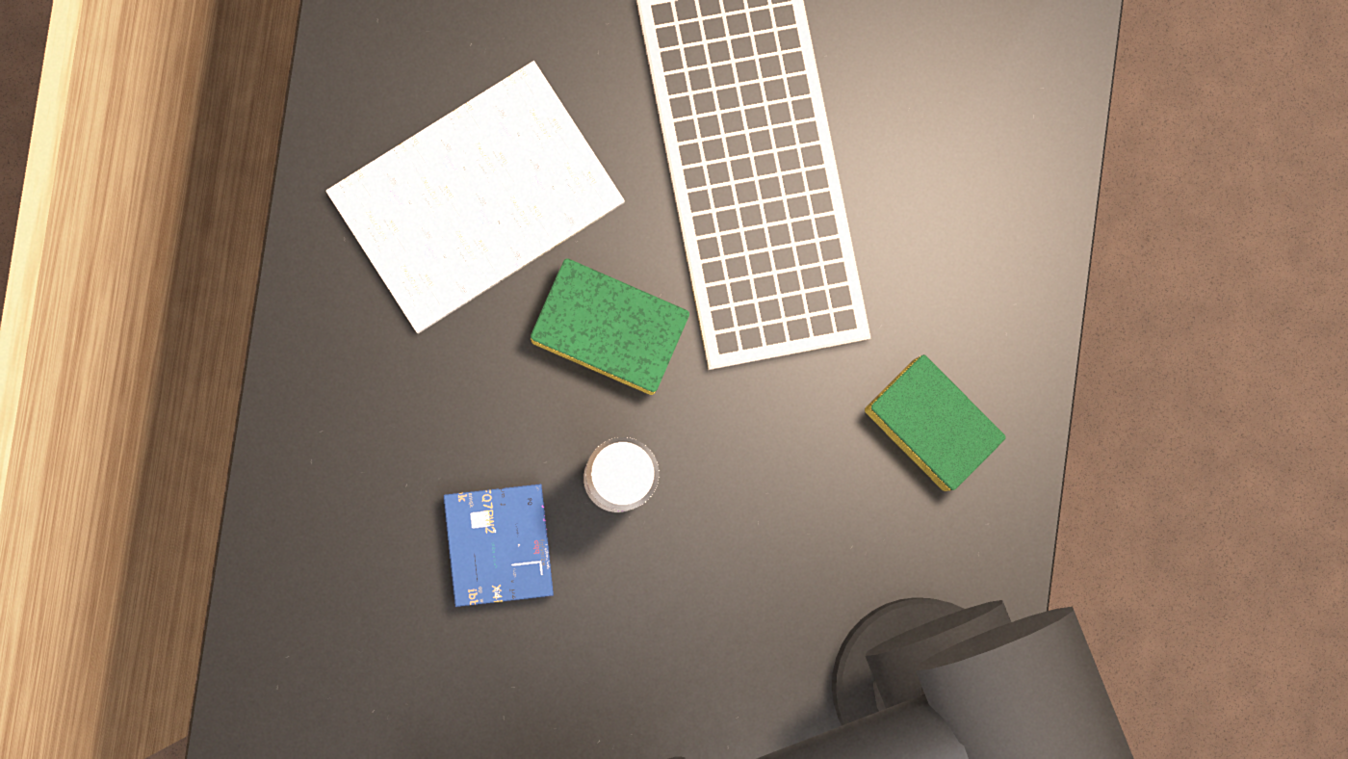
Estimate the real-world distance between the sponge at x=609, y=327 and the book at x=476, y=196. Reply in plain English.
Taking depth into account, the sponge at x=609, y=327 and the book at x=476, y=196 are 0.5 feet apart.
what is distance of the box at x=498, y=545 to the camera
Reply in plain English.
Seen from the camera, the box at x=498, y=545 lies at a depth of 5.6 feet.
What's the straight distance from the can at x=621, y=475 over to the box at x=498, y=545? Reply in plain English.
The Euclidean distance from the can at x=621, y=475 to the box at x=498, y=545 measures 0.5 feet.
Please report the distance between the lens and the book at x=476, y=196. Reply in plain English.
The depth of the book at x=476, y=196 is 5.7 feet.
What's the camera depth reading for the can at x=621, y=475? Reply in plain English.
From the lens, the can at x=621, y=475 is about 5.3 feet away.
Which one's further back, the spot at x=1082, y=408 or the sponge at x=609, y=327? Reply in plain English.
Seen from the camera, of the spot at x=1082, y=408 and the sponge at x=609, y=327 the further one is the spot at x=1082, y=408.
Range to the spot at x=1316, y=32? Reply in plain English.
Relative to the camera, the spot at x=1316, y=32 sits at a depth of 8.7 feet.
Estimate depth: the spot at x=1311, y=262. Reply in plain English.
The estimated depth of the spot at x=1311, y=262 from the camera is 8.6 feet.
